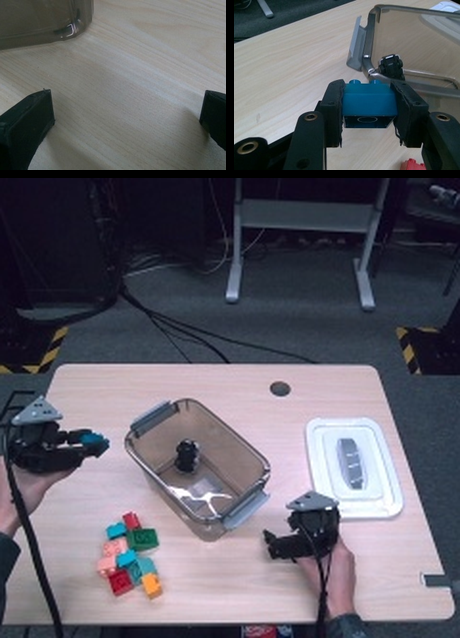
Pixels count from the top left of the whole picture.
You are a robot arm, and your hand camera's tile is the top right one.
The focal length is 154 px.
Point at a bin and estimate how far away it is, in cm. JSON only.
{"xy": [430, 60], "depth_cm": 34.0}
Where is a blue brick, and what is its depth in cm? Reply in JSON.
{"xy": [368, 103], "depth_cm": 9.3}
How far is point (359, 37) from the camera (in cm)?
20.2
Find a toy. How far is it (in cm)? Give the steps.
Position in the image: (391, 65)
Opposite edges: (378, 64), (402, 68)
Apparent size = √((402 − 378)² + (68 − 64)²) = 24 px
Real size ≈ 4.6 cm
Distance from the camera = focal length × real size ÷ apparent size = 154 × 4.6 ÷ 24 = 29.5 cm
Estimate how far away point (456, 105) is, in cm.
17.2
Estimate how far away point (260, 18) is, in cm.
146.4
